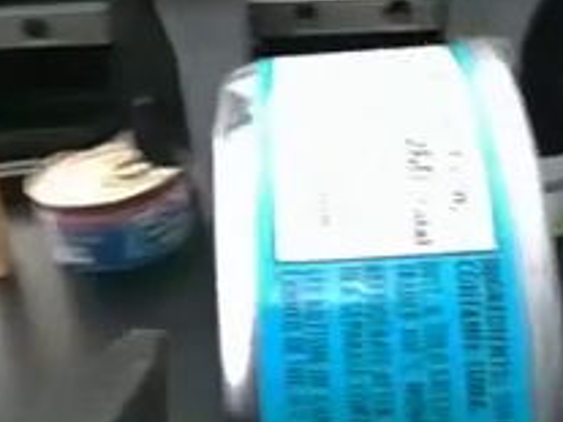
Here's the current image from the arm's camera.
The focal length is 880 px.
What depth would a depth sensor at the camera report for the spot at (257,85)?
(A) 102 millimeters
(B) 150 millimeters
A
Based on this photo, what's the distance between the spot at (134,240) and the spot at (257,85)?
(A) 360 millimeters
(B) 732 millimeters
A
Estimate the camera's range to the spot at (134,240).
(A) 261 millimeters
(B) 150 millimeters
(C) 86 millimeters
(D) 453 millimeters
D
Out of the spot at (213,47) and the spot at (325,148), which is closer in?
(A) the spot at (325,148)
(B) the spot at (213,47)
A
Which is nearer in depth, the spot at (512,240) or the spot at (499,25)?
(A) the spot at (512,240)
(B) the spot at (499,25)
A
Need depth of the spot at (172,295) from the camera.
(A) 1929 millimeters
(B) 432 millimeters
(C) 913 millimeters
B
